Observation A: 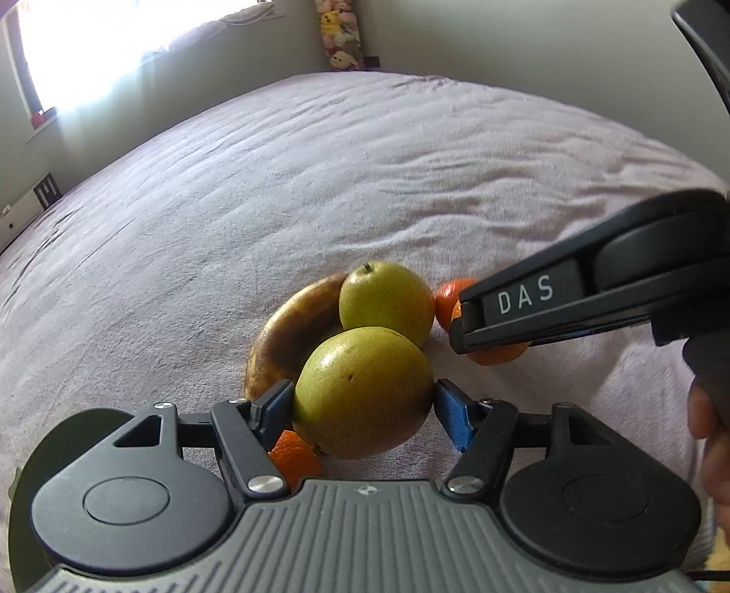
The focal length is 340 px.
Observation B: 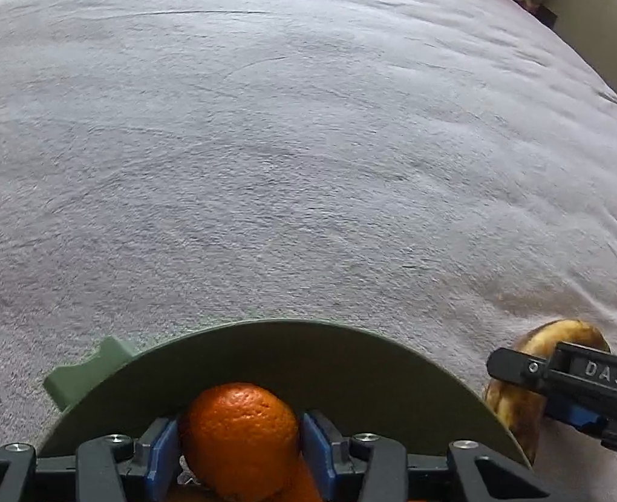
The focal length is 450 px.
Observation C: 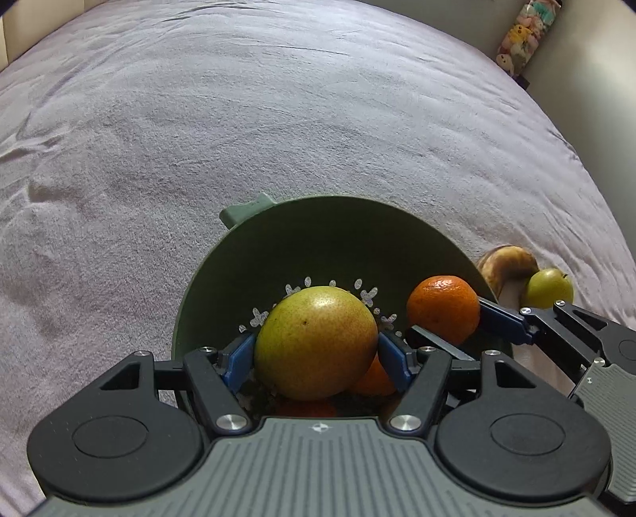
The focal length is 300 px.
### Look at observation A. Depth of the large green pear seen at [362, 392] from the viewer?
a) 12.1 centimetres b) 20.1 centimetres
a)

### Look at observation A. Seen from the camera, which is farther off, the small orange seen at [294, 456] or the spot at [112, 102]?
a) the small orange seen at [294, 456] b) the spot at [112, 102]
b)

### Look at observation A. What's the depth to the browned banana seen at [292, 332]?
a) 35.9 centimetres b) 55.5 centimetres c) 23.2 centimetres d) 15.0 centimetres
c)

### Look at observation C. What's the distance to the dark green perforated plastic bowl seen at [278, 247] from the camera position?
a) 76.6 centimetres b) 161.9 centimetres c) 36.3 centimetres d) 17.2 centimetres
d)

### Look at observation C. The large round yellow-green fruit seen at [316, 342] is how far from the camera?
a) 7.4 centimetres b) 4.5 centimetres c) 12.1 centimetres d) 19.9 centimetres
c)

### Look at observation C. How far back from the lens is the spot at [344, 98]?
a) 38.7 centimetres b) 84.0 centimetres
a)

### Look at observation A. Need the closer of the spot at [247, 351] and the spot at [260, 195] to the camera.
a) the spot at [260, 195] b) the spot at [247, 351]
b)

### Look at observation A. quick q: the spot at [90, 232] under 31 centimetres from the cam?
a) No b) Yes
a)

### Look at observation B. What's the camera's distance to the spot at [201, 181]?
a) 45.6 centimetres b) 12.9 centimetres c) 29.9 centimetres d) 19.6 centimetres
c)

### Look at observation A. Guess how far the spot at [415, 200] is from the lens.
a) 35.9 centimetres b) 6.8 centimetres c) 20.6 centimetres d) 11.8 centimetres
a)

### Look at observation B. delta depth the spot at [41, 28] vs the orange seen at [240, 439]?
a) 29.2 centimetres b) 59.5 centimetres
a)

